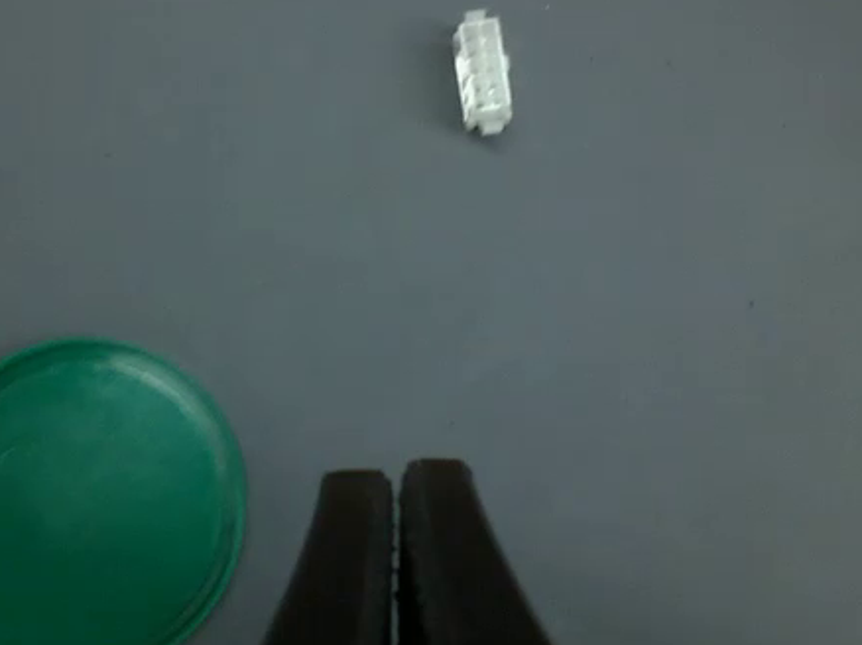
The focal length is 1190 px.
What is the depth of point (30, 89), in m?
0.338
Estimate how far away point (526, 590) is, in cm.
31.1
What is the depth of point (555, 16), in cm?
32.3
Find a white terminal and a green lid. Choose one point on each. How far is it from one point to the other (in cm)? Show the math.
White terminal: at (483, 63), depth ≈ 30.7 cm
Green lid: at (81, 504), depth ≈ 32.4 cm
Difference across the image ≈ 15.8 cm
Depth difference = 32.4 - 30.7 = 1.7 cm
Distance = √(difference across the image² + depth difference²) = √(15.8² + 1.7²) = 15.9 cm
